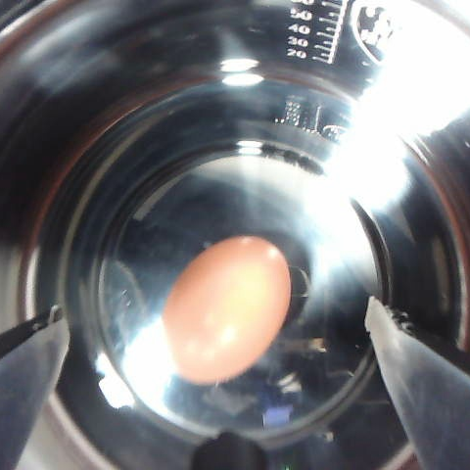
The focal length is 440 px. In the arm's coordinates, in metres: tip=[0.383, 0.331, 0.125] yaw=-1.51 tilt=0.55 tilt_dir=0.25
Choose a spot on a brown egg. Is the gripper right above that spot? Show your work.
Brown egg: at (226, 307)
Where the gripper would land: (227, 317)
Error right in the image ≈ -0.001 m
Error up in the image ≈ 0.004 m
Image right, in the arm's axes = (cos(yaw), sin(yaw)) = (cos(-1.51), sin(-1.51)) = (0.061, -0.998)
Image up, in the arm's axes = (-sin(yaw), cos(yaw)) = (0.998, 0.061)
Move = error right * image right + error up * image up = -0.001 * (0.061, -0.998) + 0.004 * (0.998, 0.061) = (0.004, 0.001) m
New position = tip + move = (0.383, 0.331) + (0.004, 0.001) = (0.387, 0.332) m
Length of the move = sqrt(0.004^2 + 0.001^2) = 0.004 m
Lined up (within 0.02 m)? 0.004 < 0.02, so yes
